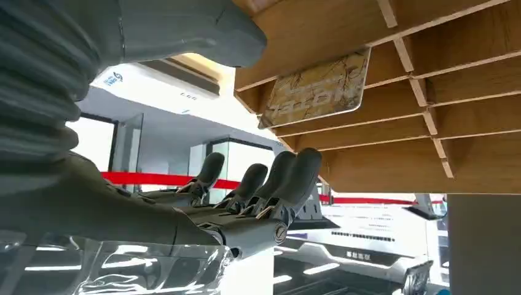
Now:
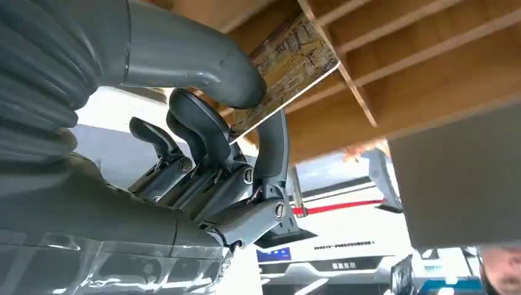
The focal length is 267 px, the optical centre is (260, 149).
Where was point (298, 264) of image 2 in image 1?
[313, 244]
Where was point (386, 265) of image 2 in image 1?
[401, 265]
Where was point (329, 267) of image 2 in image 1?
[343, 254]
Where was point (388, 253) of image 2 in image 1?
[407, 254]
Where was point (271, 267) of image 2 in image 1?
[286, 242]
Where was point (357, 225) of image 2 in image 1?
[380, 219]
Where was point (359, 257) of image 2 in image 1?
[375, 251]
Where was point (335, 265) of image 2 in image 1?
[349, 253]
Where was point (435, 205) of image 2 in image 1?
[491, 266]
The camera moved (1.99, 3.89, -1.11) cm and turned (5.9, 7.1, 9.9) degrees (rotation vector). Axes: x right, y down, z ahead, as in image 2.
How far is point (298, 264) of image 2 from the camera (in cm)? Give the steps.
Match in image 1: (313, 244)
Lens distortion: small
With the camera's turn undone = (313, 244) rotated by (-5.9, -7.1, -9.9) degrees = (299, 266)
Parallax in y = 266 − 264 = 2 px, too small to triangulate
Estimated depth ≈ 813.1 cm
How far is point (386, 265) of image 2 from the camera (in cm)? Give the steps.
Match in image 1: (401, 265)
Lens distortion: small
With the camera's turn undone = (401, 265) rotated by (-5.9, -7.1, -9.9) degrees = (386, 268)
Parallax in y = 268 − 265 = 3 px, too small to triangulate
Estimated depth ≈ 662.3 cm
